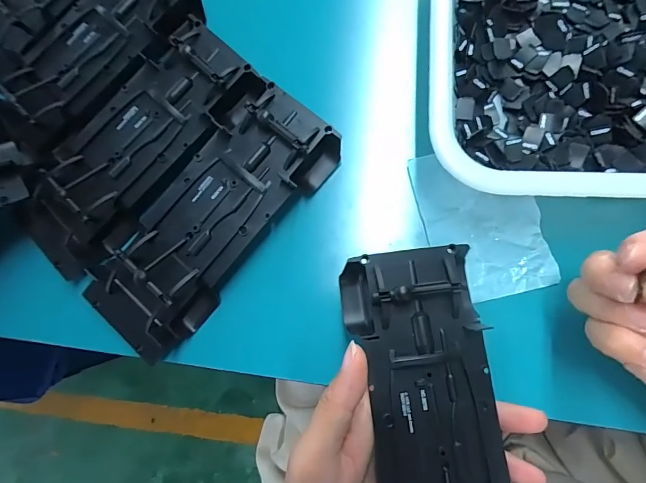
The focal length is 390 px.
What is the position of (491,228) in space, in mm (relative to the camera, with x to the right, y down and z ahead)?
(109, -9, 254)

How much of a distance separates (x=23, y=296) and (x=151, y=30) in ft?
1.039

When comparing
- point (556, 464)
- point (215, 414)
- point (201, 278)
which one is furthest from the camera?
point (215, 414)

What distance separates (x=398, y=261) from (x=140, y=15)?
258 mm

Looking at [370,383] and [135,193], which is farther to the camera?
[135,193]

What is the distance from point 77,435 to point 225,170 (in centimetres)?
106.3

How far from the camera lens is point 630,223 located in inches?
9.62

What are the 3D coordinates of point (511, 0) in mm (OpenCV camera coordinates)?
(126, -162, 262)

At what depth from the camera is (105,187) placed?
270 millimetres

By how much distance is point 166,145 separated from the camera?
0.267 metres

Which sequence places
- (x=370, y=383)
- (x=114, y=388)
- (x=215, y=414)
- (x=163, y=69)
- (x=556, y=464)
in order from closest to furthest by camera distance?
(x=370, y=383), (x=163, y=69), (x=556, y=464), (x=215, y=414), (x=114, y=388)

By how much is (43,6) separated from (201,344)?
0.286 metres

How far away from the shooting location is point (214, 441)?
102.0cm

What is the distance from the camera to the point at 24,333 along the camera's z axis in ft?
1.394

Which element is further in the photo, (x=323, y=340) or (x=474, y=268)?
(x=323, y=340)

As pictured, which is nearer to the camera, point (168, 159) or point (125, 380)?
point (168, 159)

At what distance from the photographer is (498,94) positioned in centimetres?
26.3

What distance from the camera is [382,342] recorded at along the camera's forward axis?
0.695 feet

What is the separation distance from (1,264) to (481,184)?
1.365 ft

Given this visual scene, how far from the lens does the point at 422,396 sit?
0.208 meters

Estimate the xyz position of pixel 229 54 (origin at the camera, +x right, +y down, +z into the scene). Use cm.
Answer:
(-6.5, -13.0, 27.2)

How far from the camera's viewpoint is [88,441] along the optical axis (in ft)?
3.263

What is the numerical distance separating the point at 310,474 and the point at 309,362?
96mm
